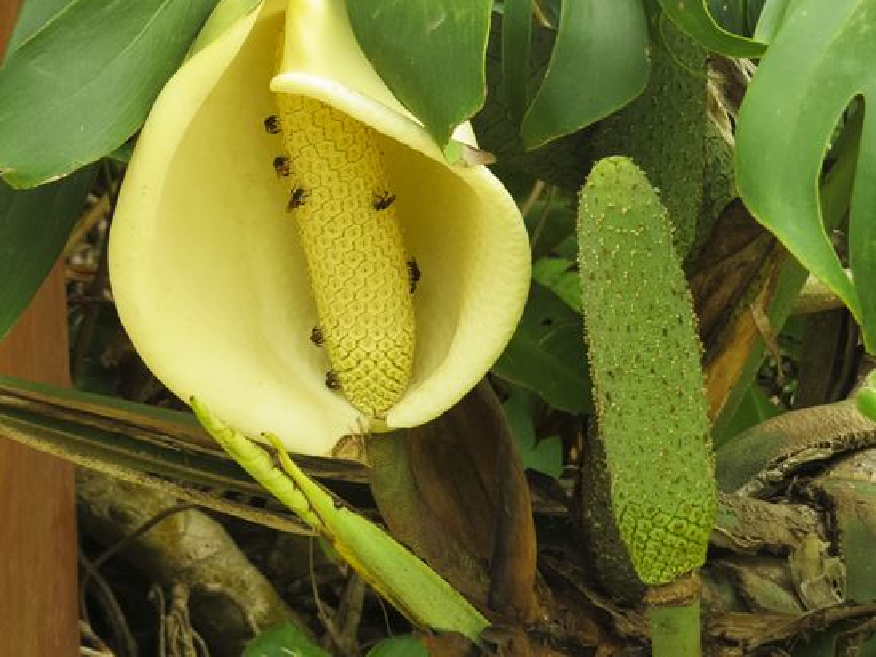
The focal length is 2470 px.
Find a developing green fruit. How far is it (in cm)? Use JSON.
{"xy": [643, 386], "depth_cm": 91.2}
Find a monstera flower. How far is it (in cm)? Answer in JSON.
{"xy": [310, 235], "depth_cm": 95.1}
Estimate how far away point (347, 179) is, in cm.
94.3
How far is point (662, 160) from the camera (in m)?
1.054
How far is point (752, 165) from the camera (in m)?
0.859
